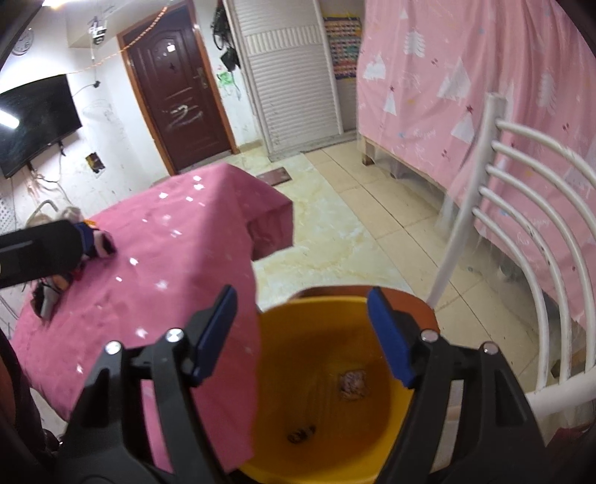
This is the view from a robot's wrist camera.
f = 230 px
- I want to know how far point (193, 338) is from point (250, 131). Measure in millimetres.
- Just about 2713 millimetres.
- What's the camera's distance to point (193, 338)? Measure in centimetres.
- It's about 7.2 centimetres away.
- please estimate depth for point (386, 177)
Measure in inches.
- It's 61.6 inches away.
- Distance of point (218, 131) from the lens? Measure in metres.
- Close to 2.336 metres.
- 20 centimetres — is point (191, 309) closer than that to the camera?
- Yes.
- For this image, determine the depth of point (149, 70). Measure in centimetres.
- It's roughly 158.1 centimetres from the lens.
